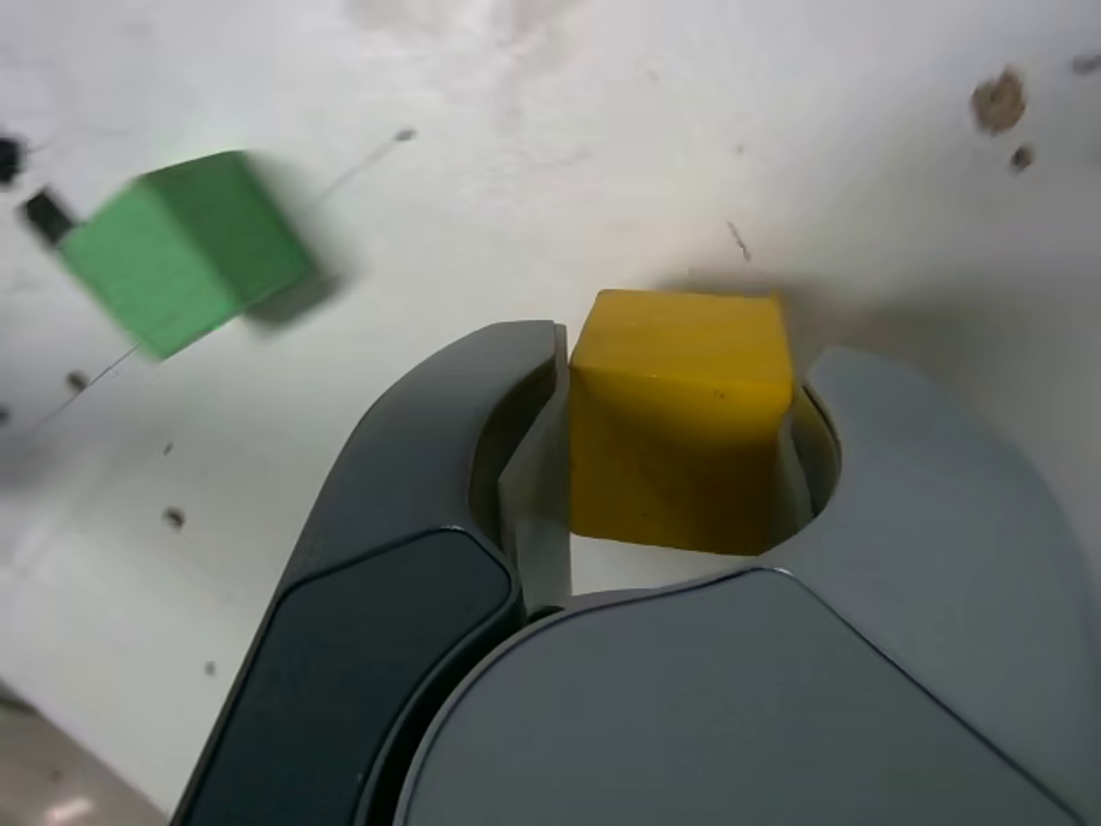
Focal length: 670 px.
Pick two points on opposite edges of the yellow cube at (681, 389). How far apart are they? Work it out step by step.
Real span ≈ 4.9 cm
Edges: (673, 547), (687, 294)
Apparent span = √((687 − 673)² + (547 − 294)²) = 253 px
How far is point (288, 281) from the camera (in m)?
0.191
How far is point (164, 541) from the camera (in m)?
0.281
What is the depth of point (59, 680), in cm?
36.8
